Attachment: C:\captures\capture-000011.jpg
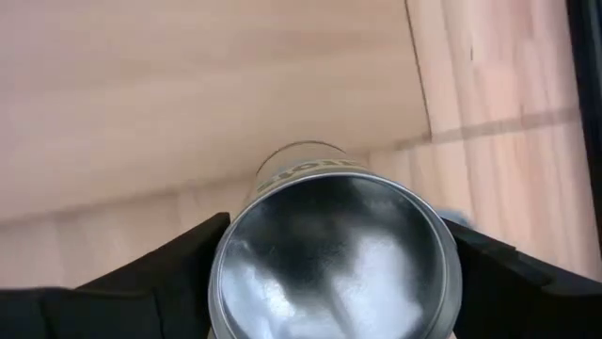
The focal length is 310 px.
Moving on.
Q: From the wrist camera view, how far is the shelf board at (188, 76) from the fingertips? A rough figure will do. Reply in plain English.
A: 15cm away.
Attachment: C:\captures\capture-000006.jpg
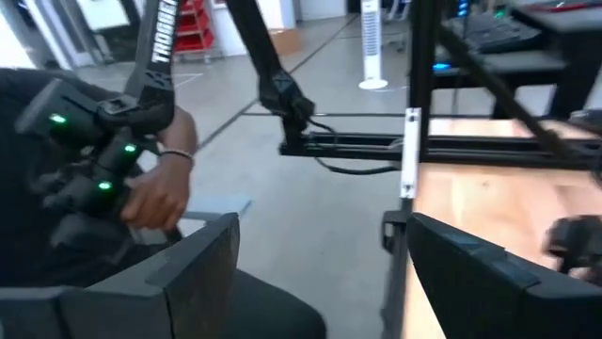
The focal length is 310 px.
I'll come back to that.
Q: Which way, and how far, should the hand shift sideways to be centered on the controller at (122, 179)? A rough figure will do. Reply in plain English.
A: Should be 22cm to the left.
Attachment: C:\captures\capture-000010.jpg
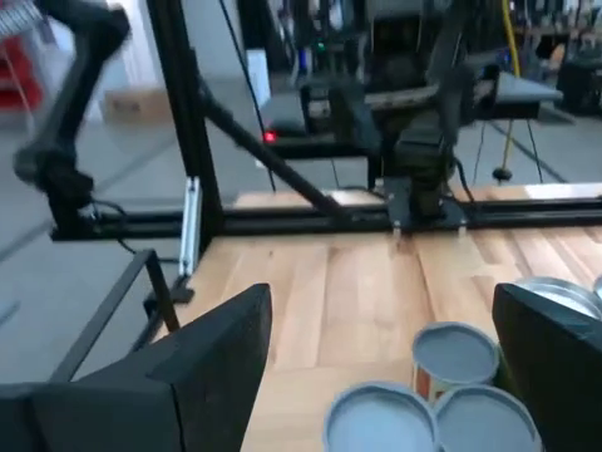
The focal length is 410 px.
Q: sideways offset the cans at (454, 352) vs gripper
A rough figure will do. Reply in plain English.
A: 7cm to the right.
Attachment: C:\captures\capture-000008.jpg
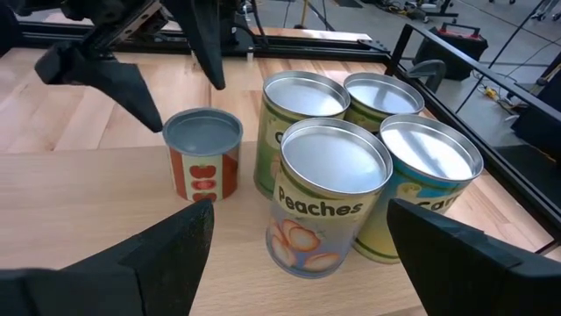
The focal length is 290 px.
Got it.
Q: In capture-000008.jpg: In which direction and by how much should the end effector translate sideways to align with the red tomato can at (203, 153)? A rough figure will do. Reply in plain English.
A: 7cm to the left, more or less.
